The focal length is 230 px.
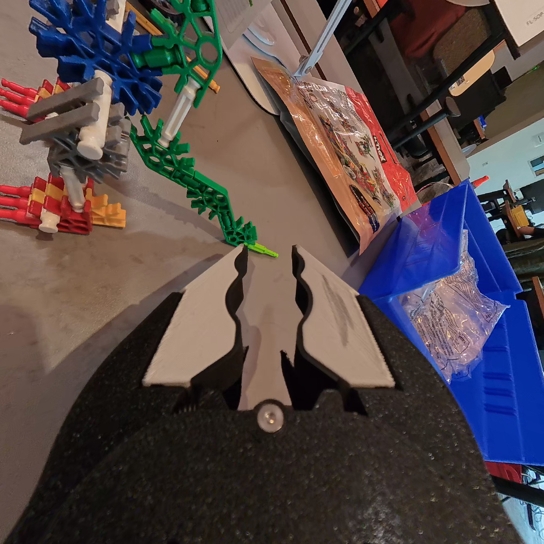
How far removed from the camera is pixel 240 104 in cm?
23.1

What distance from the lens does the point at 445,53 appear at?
1283 mm

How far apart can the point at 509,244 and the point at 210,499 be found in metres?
3.705

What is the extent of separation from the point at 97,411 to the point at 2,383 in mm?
76

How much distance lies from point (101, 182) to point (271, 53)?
31.0 cm

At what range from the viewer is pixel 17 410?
9.3cm

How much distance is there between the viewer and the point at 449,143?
1404 millimetres

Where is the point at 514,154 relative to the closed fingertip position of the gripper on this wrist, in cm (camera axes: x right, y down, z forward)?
(494.6, -237.1, 449.5)

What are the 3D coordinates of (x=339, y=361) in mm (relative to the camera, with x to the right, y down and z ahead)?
(20, 27, 68)

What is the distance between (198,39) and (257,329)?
0.506 ft

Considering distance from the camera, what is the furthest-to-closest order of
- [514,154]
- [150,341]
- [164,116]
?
[514,154], [164,116], [150,341]

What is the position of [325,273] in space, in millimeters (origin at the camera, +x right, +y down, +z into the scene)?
(25, 1, 108)

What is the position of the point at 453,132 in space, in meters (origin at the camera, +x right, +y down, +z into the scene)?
(1.317, -1.013, 1.656)

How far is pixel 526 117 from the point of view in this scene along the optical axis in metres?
4.472

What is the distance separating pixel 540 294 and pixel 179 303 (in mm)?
2509

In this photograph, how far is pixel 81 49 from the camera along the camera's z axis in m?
0.075

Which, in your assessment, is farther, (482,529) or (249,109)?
(249,109)

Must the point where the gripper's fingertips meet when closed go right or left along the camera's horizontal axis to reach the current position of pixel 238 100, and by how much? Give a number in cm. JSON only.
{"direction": "left", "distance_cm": 3.4}

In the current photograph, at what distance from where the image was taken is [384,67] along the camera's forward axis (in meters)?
1.069

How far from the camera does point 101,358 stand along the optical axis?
11.3cm

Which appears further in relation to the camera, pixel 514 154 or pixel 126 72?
pixel 514 154

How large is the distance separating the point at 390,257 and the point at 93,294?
29.4cm

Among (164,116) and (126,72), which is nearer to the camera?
(126,72)

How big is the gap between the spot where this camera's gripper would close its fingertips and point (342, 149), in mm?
266

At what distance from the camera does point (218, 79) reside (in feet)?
0.725

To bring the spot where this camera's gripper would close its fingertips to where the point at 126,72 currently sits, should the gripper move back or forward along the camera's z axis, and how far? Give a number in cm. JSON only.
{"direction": "back", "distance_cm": 6.8}

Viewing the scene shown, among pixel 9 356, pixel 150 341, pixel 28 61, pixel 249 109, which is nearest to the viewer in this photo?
pixel 150 341
